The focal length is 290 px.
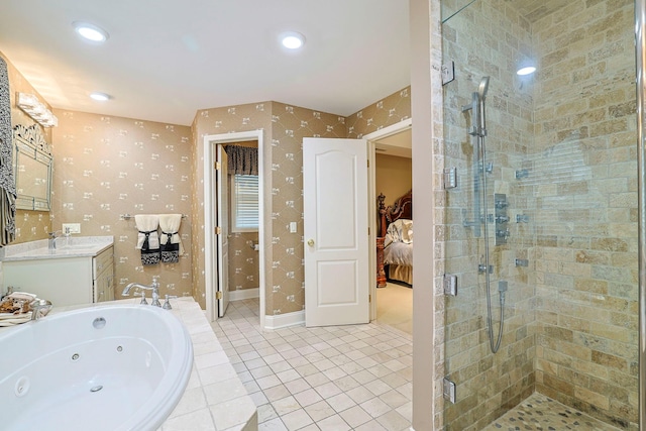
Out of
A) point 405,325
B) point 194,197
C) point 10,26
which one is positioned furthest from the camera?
point 194,197

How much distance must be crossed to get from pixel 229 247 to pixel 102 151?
1968 mm

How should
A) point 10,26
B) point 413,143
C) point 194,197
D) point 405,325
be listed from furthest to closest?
point 194,197 > point 405,325 > point 10,26 > point 413,143

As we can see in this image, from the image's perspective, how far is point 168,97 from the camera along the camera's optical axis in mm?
3025

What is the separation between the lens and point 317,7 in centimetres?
175

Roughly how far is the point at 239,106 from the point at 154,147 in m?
1.41

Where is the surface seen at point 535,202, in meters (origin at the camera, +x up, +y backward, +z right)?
(0.08, -1.73, 1.28)

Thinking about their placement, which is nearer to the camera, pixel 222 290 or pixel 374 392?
pixel 374 392

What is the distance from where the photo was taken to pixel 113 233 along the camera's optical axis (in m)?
3.56

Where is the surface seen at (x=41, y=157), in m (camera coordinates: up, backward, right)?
(0.58, -2.92, -2.86)

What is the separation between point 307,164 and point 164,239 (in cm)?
213

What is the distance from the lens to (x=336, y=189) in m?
3.19

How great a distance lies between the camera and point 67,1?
1685mm

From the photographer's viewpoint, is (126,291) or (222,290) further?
(222,290)

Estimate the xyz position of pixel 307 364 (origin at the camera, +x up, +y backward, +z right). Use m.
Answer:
(-1.22, -2.34, -0.13)

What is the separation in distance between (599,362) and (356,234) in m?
2.08

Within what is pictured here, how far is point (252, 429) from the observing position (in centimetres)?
108

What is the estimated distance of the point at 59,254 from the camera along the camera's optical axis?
2.39 meters

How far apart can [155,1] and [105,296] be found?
109 inches

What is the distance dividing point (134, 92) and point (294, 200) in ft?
6.37

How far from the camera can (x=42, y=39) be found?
2.04 m

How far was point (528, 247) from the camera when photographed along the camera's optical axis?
1802 millimetres

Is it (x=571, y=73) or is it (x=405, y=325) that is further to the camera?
(x=405, y=325)
